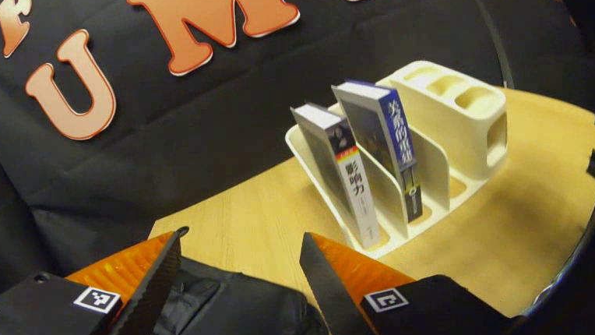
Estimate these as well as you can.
What distance is point <72, 111> from the camera at in millimeters? Roughly is fine. Return JSON.
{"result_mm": 500}
What distance is point <74, 200> from the camera at in millimeters? Roughly is fine. Return JSON.
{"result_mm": 644}
What distance is point <52, 251> from the camera at in millimeters? Roughly is fine. Return JSON.
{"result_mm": 571}
